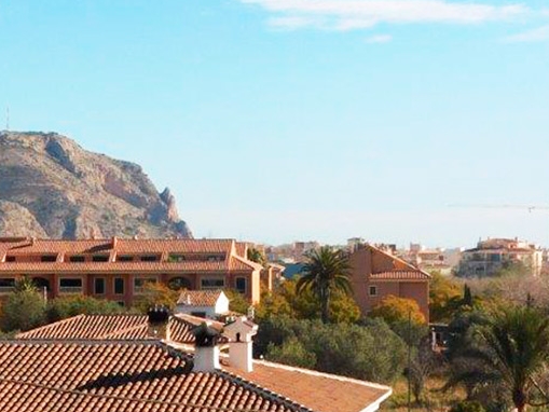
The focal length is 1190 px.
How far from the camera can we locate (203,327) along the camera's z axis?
2182cm

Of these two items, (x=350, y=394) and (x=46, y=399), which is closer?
(x=46, y=399)

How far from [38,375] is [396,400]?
35.4m

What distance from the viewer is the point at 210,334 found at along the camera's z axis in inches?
852

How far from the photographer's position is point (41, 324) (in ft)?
240

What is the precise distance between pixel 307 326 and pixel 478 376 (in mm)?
11384

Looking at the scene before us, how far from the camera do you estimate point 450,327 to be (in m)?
71.5

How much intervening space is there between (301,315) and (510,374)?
35.4 m

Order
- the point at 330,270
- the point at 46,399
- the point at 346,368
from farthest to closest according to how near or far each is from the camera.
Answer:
the point at 330,270
the point at 346,368
the point at 46,399

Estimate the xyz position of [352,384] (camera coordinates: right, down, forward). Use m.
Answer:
(1.71, 3.92, 26.15)

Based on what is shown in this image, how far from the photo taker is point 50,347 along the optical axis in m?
23.3

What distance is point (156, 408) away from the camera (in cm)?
1959

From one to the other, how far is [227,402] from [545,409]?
26951mm

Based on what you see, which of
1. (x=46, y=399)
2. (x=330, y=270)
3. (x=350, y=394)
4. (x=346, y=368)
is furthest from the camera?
(x=330, y=270)

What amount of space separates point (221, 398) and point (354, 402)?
4378 mm

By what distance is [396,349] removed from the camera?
57486mm

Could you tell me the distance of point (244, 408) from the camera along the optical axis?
1934 centimetres

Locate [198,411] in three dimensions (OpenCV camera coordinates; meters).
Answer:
(-1.22, 3.33, 19.34)

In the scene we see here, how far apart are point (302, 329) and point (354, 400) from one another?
115ft

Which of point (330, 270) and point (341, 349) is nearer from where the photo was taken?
point (341, 349)

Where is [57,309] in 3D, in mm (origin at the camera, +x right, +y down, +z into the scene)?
(-13075, 6218, 72111)

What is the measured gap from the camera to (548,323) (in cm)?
4103

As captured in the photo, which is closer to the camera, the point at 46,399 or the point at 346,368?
the point at 46,399
